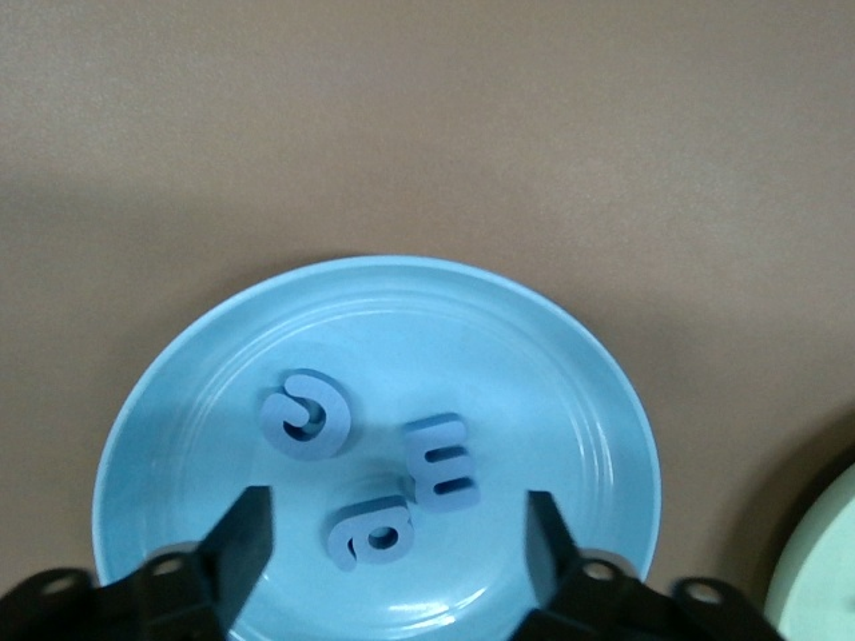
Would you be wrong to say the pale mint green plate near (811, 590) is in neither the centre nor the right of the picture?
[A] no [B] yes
B

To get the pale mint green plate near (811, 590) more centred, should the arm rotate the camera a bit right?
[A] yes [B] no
A

